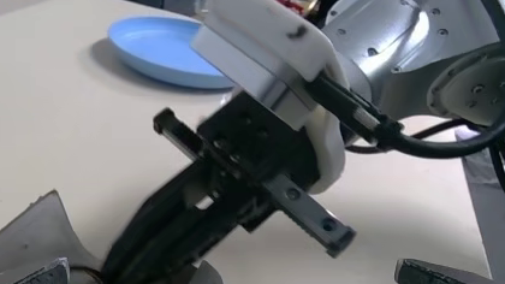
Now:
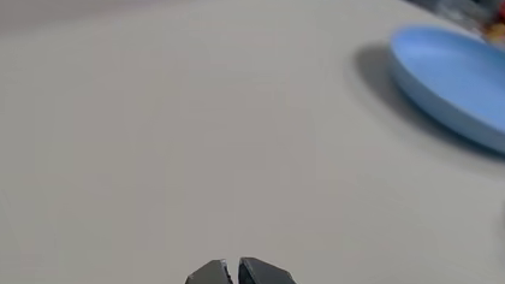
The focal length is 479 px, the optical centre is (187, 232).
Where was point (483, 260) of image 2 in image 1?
[179, 150]
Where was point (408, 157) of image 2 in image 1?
[129, 103]
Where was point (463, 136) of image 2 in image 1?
[174, 84]
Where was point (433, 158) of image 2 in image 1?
[149, 101]
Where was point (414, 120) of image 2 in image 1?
[136, 81]
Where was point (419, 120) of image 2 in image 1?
[140, 80]
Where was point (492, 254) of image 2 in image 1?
hidden
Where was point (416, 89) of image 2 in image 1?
[129, 59]
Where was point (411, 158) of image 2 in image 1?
[132, 104]
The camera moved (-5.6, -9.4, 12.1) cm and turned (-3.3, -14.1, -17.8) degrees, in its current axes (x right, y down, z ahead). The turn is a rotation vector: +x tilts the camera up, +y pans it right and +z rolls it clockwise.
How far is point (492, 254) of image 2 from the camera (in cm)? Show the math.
In image 1: hidden, so can't triangulate
Depth by eye ≈ 28.1 cm
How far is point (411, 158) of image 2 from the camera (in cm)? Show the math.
In image 1: (132, 104)
Lens distortion: small
Without the rotation = (132, 104) rotated by (3.3, 14.1, 17.8) degrees = (296, 80)
Shift in x = 296 − 411 = -115 px
Pixels from centre = 296 − 187 = 109 px
Depth = (focal length × move right − pixels from centre × move ahead) ÷ shift = (479 × (-5.6) − 109 × 12.1) ÷ (-115) = (-2682.4 − 1318.9) ÷ (-115) = -4001.3 ÷ (-115) = 34.8 cm
